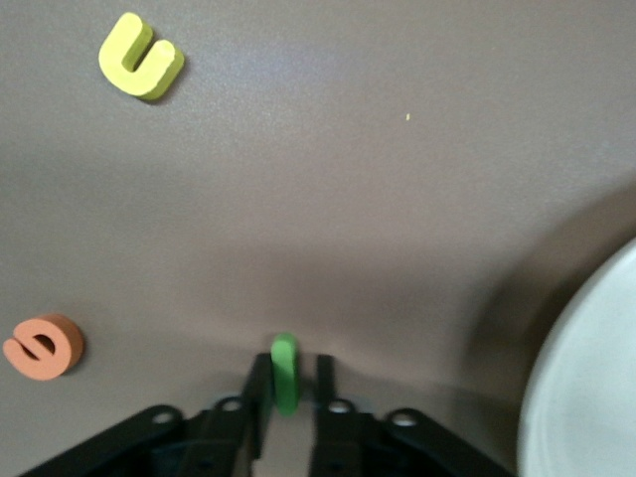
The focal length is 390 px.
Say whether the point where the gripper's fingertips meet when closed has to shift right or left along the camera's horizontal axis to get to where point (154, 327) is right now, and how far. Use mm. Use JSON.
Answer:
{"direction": "left", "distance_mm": 57}

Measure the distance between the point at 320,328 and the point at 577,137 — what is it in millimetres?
122

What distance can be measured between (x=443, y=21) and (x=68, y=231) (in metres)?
0.164

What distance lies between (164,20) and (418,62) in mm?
95

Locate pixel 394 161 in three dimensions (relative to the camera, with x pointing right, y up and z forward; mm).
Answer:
(28, 30, 145)

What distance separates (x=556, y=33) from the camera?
0.138m

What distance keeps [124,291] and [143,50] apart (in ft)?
0.305

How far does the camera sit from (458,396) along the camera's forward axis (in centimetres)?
15.6

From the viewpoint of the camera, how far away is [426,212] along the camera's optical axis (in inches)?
5.80

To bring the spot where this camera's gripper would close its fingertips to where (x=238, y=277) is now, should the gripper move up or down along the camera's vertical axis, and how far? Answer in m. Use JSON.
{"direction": "up", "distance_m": 0.045}

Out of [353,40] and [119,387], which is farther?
[119,387]

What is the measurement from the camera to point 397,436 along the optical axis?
0.339 feet

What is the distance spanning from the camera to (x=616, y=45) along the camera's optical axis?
13.8cm

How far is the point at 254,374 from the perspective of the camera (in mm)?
142

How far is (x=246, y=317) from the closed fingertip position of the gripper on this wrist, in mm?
35

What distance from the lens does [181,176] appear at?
5.81 inches

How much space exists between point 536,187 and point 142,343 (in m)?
0.168

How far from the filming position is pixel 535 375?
0.429 ft

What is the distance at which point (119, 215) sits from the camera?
0.150 m

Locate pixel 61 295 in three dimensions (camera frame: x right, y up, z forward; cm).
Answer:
(-10.6, -2.3, 15.5)

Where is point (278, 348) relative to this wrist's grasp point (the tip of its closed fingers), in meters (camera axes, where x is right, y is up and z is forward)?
(-0.005, 0.018, -0.015)

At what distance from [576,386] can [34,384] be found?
0.220m

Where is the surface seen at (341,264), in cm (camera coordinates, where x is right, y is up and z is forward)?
(0.8, -1.0, 15.1)
